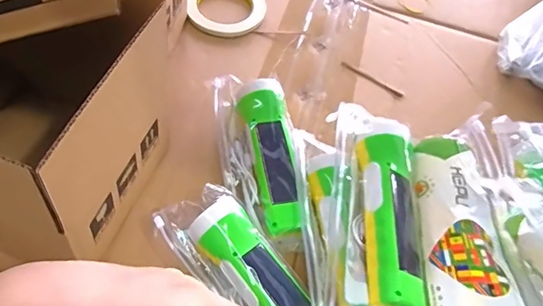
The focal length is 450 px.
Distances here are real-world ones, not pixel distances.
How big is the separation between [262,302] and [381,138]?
187 mm

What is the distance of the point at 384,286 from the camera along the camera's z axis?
378 mm

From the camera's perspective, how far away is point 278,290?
1.301ft

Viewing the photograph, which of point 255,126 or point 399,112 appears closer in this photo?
point 255,126

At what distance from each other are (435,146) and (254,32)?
0.935ft

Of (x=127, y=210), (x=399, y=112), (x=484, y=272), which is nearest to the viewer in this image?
(x=484, y=272)

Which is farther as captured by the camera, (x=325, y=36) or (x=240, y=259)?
(x=325, y=36)

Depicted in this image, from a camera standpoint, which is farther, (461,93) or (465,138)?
(461,93)

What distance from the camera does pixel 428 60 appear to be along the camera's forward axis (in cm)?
63.8

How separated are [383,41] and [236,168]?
0.302m

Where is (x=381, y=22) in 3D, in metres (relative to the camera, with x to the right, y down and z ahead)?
(0.154, -0.186, 0.663)

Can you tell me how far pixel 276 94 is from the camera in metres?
0.491

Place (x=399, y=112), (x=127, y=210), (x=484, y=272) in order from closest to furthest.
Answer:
(x=484, y=272), (x=127, y=210), (x=399, y=112)

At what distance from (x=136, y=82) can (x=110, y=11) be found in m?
0.087

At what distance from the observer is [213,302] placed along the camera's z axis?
21.3 centimetres

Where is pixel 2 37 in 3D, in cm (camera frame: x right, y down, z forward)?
(-17.6, -7.5, 27.3)

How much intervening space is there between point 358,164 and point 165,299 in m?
0.279

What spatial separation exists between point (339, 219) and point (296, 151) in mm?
87

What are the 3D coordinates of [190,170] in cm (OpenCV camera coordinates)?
(-9.0, 1.9, 49.6)

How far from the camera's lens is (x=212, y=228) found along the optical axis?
1.303 feet

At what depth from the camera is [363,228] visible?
426 millimetres

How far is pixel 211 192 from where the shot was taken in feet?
1.429

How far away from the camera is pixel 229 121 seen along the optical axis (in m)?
0.501
